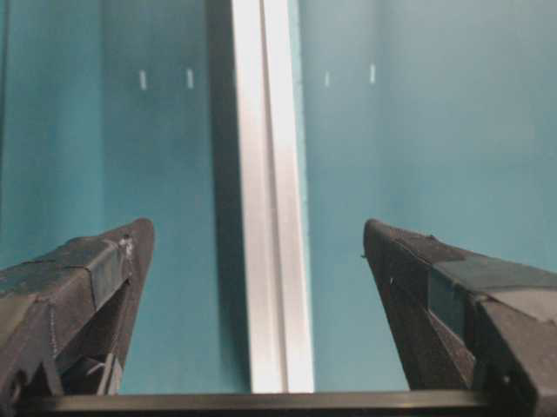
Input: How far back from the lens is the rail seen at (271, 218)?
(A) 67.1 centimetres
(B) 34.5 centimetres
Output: (B)
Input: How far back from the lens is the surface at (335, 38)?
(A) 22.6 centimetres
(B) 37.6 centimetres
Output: (B)
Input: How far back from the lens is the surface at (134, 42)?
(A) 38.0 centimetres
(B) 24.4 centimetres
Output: (A)
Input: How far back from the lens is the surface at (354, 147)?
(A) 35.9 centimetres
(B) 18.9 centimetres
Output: (A)
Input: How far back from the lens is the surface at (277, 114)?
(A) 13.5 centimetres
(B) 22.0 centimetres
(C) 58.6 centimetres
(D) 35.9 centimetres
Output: (D)
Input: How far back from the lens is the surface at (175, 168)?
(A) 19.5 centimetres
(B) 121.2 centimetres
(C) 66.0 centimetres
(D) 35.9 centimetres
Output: (D)
